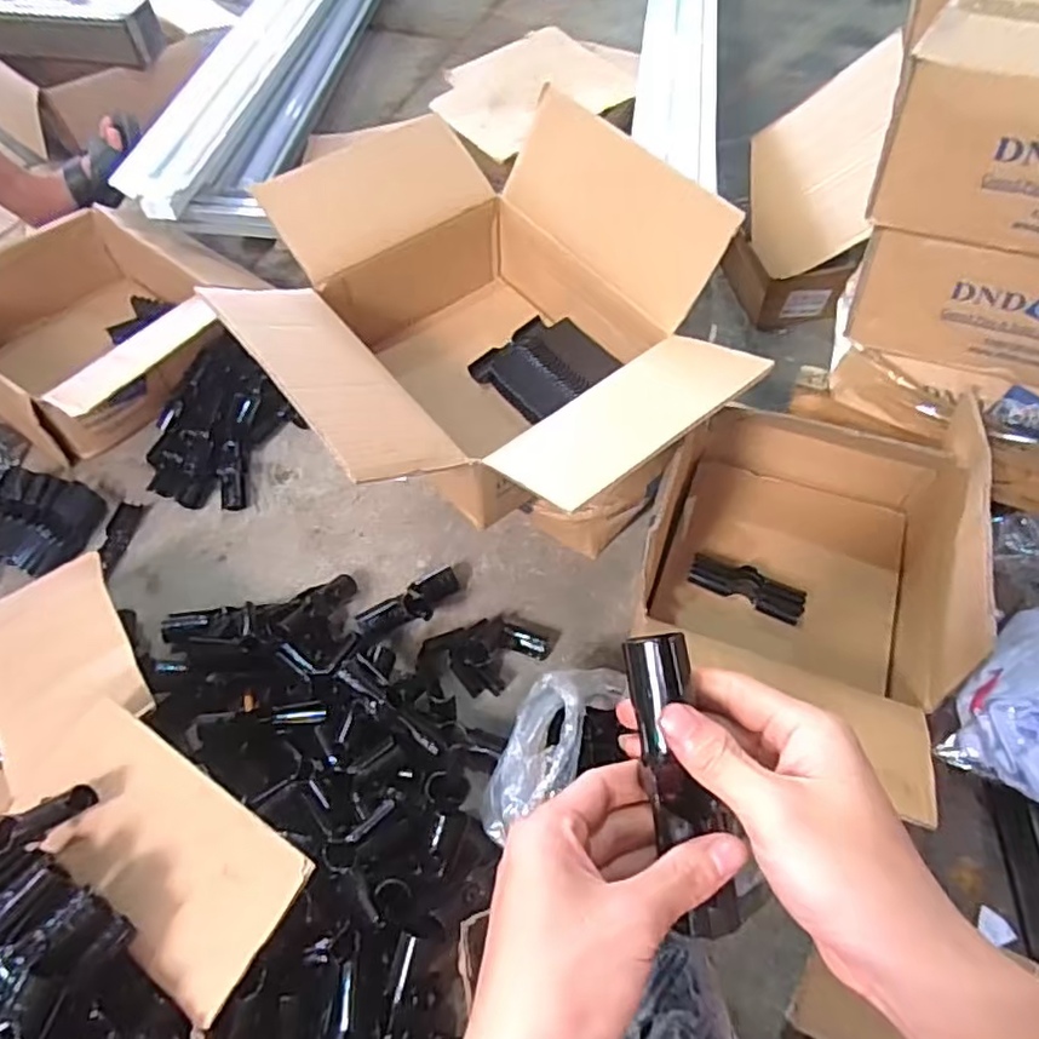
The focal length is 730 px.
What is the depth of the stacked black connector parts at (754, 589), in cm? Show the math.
Edges: (691, 562), (805, 610)
Real size ~ 14.1 cm
Apparent size = sqrt((805 - 691)**2 + (610 - 562)**2) = 124 px
Distance from the camera = focal length * real size / apparent size = 730 * 14.1 / 124 = 83.0 cm
